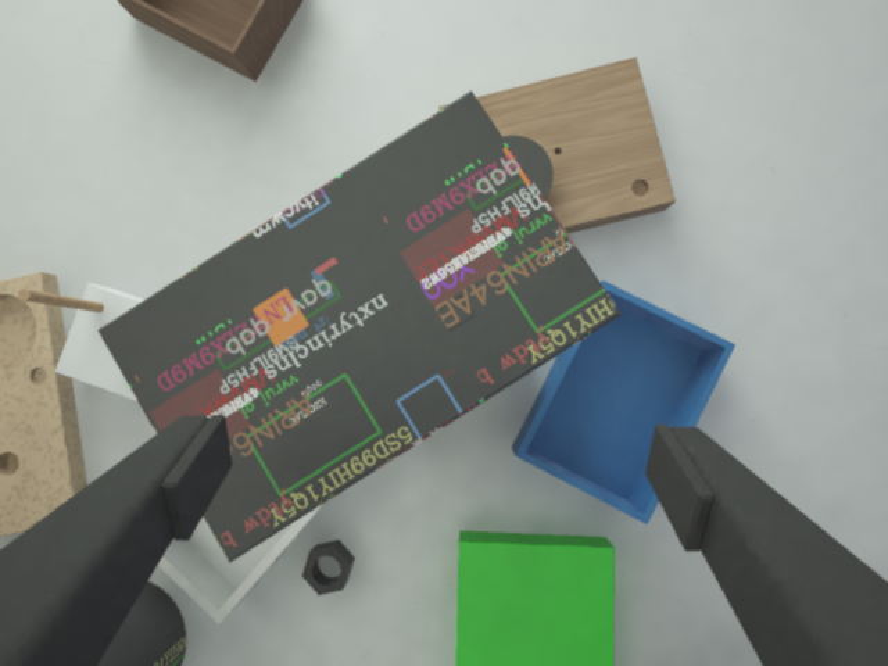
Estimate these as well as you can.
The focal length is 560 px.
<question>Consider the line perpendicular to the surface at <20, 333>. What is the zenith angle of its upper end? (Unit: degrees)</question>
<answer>About 0 degrees</answer>
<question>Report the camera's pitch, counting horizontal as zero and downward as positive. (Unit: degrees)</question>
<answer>About 85 degrees</answer>
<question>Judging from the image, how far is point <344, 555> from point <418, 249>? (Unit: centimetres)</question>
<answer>About 26.2 cm</answer>
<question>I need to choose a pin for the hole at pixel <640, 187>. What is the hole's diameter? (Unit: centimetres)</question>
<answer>About 1.0 cm</answer>
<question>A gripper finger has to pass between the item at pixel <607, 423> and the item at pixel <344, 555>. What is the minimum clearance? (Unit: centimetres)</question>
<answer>About 11.6 cm</answer>
